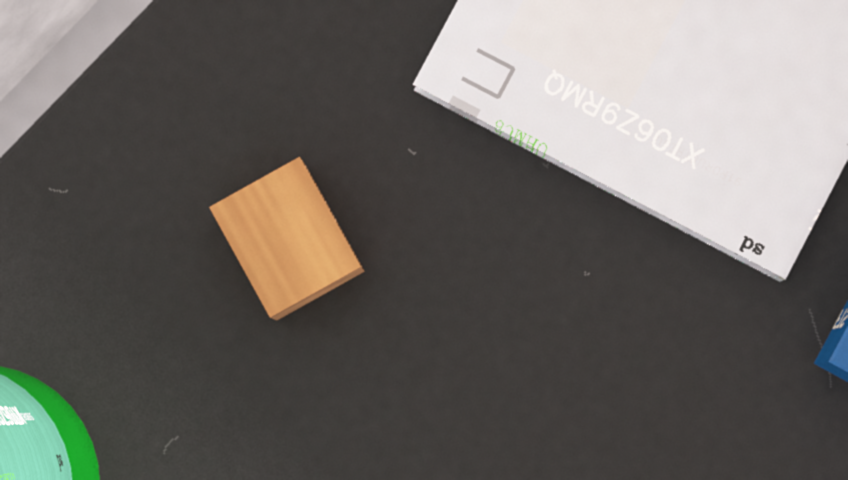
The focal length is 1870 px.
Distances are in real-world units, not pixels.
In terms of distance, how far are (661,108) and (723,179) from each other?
2.9 centimetres

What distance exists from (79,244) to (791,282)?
0.727 feet

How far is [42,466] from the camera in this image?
50.5cm

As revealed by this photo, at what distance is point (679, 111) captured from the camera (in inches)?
22.51

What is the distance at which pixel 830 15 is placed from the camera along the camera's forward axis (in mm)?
573

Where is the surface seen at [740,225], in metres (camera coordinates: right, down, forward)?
(0.096, -0.004, 0.568)

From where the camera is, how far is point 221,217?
1.852 ft

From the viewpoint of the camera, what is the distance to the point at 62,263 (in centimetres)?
58.4

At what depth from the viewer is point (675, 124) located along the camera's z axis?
1.875 feet

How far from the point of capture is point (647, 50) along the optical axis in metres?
0.574

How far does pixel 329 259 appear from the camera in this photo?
562 millimetres

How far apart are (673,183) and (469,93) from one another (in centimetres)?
6.8

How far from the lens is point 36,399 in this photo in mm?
543

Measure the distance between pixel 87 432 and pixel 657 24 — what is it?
0.709 ft

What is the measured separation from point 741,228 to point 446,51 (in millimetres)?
105

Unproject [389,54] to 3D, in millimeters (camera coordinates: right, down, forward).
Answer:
(-11, -58, 587)

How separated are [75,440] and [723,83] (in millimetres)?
224

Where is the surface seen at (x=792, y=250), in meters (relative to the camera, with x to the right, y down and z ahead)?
(0.112, 0.003, 0.567)
